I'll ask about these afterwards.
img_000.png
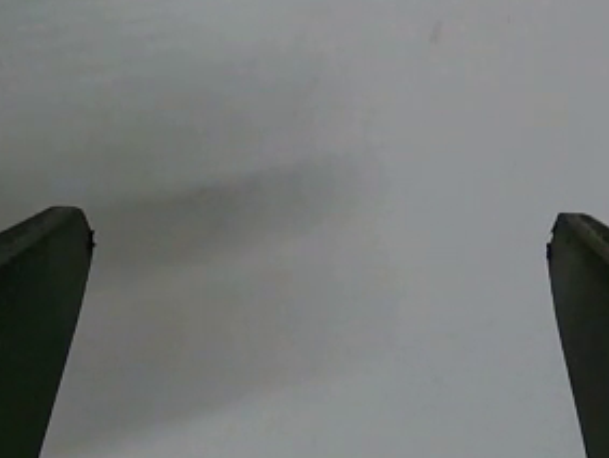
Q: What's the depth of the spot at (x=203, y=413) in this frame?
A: 26.1 centimetres
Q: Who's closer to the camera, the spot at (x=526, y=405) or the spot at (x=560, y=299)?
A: the spot at (x=560, y=299)
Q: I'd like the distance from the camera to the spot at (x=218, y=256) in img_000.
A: 23.7 centimetres
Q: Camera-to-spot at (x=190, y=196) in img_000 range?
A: 22.4 centimetres
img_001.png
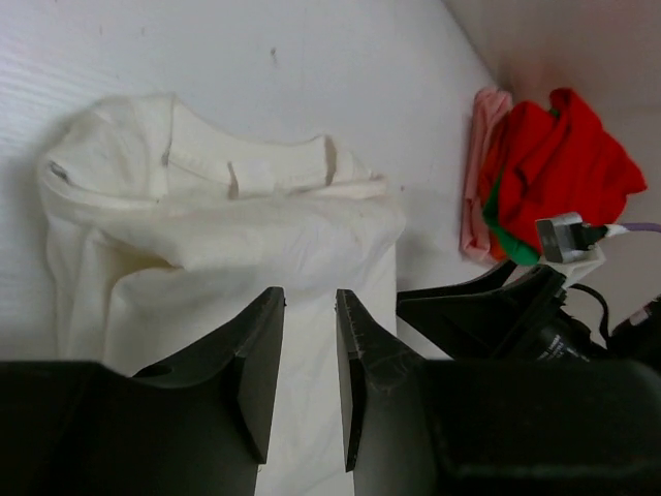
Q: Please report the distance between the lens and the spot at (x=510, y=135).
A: 51.9 centimetres
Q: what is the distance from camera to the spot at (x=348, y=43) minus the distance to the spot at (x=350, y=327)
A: 21.9 centimetres
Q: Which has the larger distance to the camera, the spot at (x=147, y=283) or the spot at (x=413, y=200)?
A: the spot at (x=413, y=200)
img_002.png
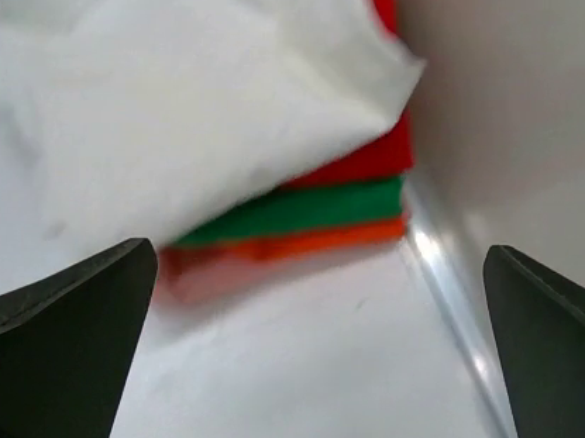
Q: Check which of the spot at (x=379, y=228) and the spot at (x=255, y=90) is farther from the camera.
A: the spot at (x=379, y=228)
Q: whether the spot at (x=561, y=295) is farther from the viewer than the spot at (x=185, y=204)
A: no
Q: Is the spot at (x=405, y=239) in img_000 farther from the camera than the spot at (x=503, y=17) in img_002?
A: no
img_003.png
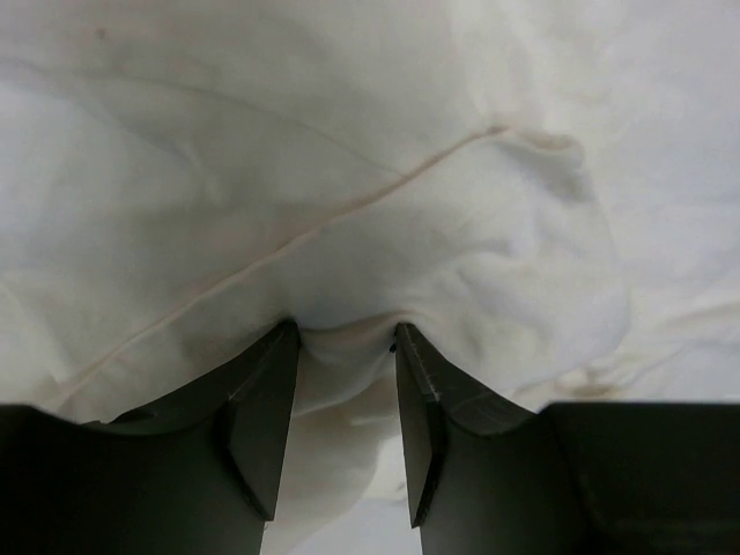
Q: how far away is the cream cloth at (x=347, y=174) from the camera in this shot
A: 12.6 centimetres
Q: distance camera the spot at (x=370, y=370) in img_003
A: 15.8 centimetres
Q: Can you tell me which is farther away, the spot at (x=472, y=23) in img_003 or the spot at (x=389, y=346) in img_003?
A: the spot at (x=389, y=346) in img_003
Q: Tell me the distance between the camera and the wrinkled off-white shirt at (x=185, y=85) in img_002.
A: 34.9 centimetres
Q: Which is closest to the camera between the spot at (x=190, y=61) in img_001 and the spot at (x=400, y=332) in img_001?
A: the spot at (x=190, y=61) in img_001
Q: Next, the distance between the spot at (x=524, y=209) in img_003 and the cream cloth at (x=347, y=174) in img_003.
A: 5.9 centimetres
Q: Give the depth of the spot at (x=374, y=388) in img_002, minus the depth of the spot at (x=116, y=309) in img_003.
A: 27.6 centimetres
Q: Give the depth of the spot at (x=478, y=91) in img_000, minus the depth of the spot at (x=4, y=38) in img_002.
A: -13.6 centimetres
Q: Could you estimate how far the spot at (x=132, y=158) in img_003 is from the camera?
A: 11.3 centimetres
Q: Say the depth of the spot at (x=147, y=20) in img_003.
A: 9.8 centimetres
